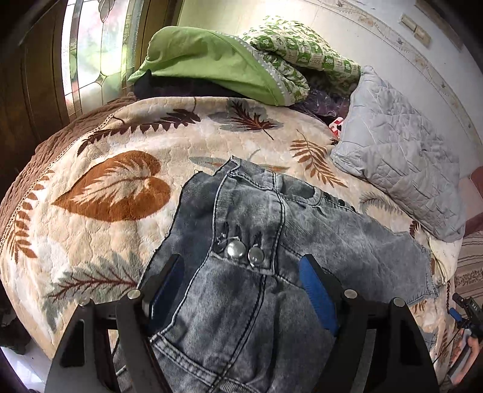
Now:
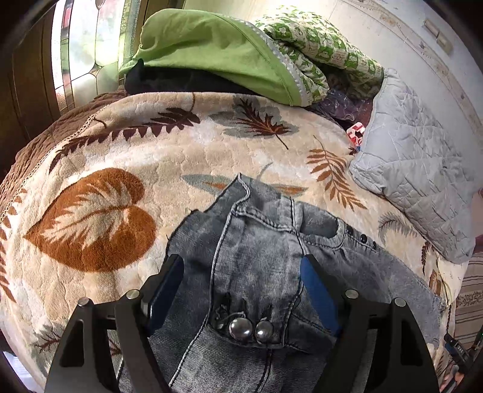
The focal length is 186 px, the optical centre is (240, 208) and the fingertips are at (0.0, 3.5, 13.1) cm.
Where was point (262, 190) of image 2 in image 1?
[250, 167]
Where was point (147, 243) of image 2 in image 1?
[163, 200]
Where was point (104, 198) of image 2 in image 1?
[129, 171]
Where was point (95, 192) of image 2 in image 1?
[122, 166]
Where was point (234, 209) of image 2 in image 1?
[229, 172]
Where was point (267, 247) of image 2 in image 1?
[253, 194]
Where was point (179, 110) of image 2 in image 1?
[184, 111]
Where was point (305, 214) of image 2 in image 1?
[284, 182]
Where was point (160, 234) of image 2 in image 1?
[173, 194]
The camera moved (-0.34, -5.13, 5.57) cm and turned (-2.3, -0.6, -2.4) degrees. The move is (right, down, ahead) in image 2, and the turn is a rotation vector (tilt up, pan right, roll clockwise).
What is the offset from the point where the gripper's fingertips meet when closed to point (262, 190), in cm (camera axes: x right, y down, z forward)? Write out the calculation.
Match in image 1: (250, 167)
Lens distortion: small
With the camera's turn undone = (250, 167) rotated by (2.3, 0.6, 2.4) degrees = (254, 160)
Shift in y = 160 − 190 = -30 px
Pixels from centre = 160 − 208 = -48 px
Depth = (focal length × move down − pixels from centre × move ahead) ÷ shift = (186 × (-5.13) − (-48) × 5.57) ÷ (-30) = (-954.18 − (-267.36)) ÷ (-30) = -686.82 ÷ (-30) = 22.9 cm
Right of the camera = (x − centre x) × depth ÷ focal length = (262 − 240) × 22.9 ÷ 186 = 2.7 cm
Down from the camera = (y − centre y) × depth ÷ focal length = (190 − 208) × 22.9 ÷ 186 = -2.2 cm
Offset = (right, down, depth) − fingertips = (2.7, -2.2, 22.9) − (0.0, 3.5, 13.1) = (2.7, -5.7, 9.8) cm
Would the fingertips close on that exact spot? no
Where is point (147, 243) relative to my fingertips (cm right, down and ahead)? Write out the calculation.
Match in image 1: (163, 200)
Lens distortion: large, but it mostly cancels out here
With the camera's turn undone = (163, 200) rotated by (2.3, 0.6, 2.4) degrees = (166, 189)
Shift in y = 189 − 243 = -54 px
Pixels from centre = 189 − 208 = -19 px
Depth = (focal length × move down − pixels from centre × move ahead) ÷ shift = (186 × (-5.13) − (-19) × 5.57) ÷ (-54) = (-954.18 − (-105.83)) ÷ (-54) = -848.35 ÷ (-54) = 15.7 cm
Right of the camera ≈ -8.8 cm
Down from the camera ≈ 3.3 cm
Offset = (right, down, depth) − fingertips = (-8.8, 3.3, 15.7) − (0.0, 3.5, 13.1) = (-8.8, -0.2, 2.6) cm
Would the fingertips close on that exact spot? no
